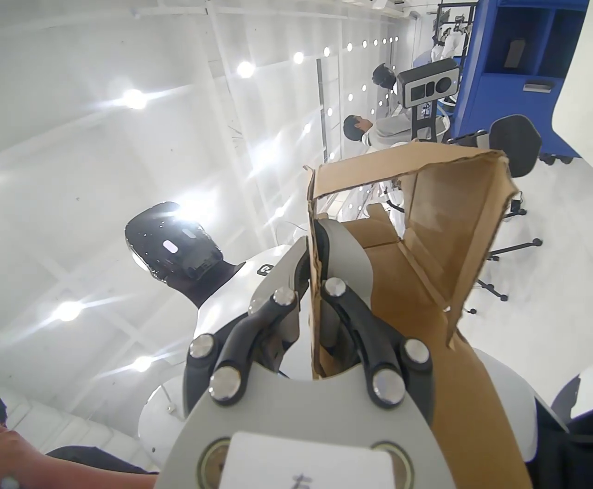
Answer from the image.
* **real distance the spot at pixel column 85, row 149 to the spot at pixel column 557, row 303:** 4.71 meters.
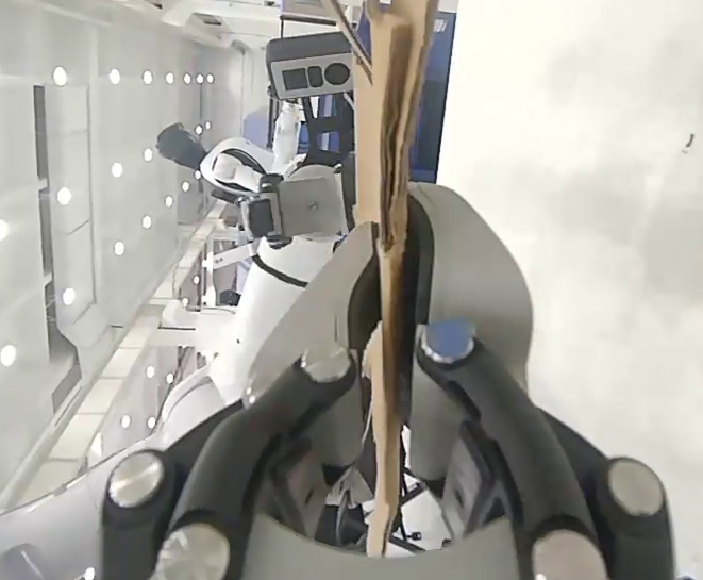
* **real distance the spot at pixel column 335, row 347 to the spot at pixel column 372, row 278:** 0.03 meters.
